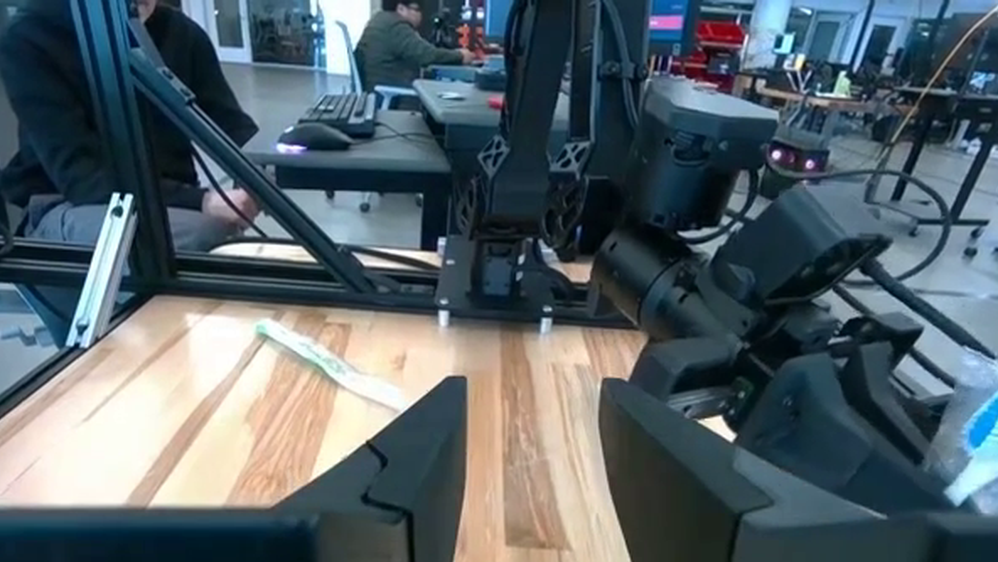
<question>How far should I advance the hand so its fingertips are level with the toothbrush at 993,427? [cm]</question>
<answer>8.4 centimeters</answer>
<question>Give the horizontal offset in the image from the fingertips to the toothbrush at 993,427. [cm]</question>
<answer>Right: 18.7 centimeters</answer>
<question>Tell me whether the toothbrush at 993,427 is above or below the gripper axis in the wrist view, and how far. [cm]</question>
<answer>Down: 6.2 centimeters</answer>
